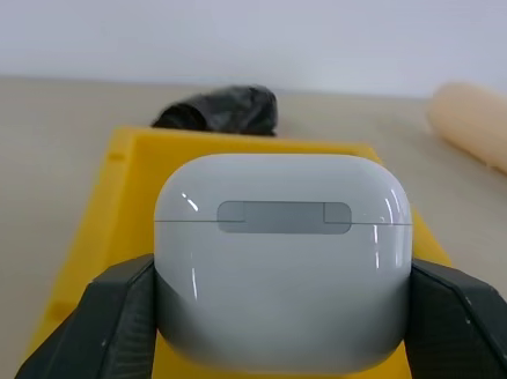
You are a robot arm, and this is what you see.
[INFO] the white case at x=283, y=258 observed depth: 3.4 inches
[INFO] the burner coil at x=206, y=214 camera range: not in view
